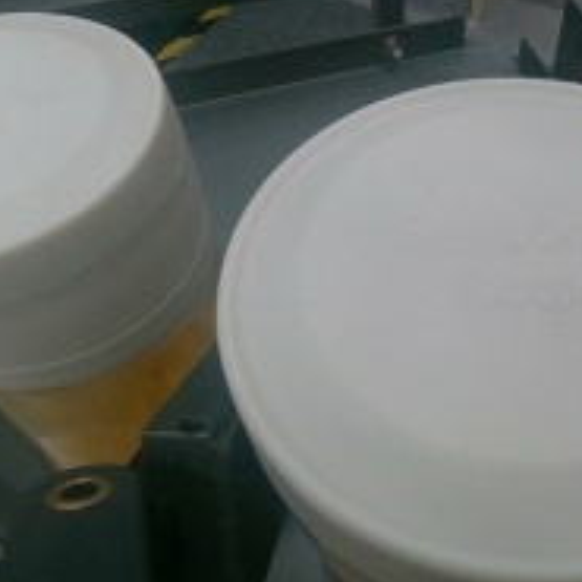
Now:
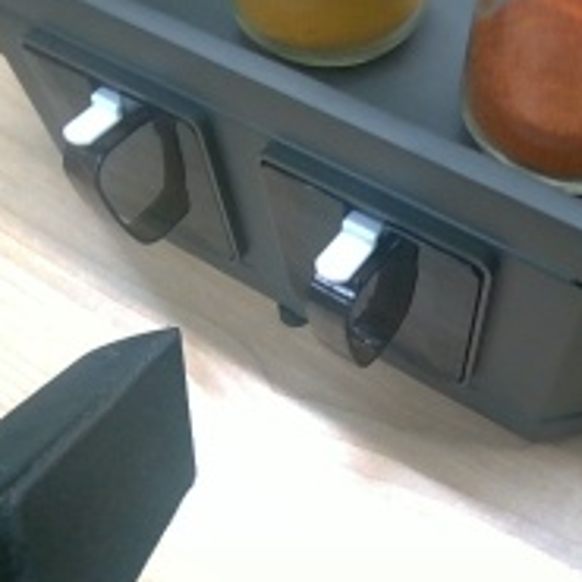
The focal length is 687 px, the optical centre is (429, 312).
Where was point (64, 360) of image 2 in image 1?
out of view
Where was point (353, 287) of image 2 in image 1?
out of view
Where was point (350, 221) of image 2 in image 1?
out of view
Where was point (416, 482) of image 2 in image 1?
out of view
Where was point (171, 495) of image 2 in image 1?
on the gripper
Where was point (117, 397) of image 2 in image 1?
on the gripper
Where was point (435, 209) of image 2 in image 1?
out of view
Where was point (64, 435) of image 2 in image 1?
on the gripper
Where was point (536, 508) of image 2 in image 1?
out of view
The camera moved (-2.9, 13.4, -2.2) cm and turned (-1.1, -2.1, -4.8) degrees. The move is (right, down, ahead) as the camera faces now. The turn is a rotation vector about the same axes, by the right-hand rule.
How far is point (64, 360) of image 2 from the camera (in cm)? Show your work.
Match in image 1: out of view, so can't triangulate
Depth by eye ≈ 28.8 cm
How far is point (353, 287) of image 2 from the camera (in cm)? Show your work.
Match in image 1: out of view, so can't triangulate
Depth by eye ≈ 19.7 cm
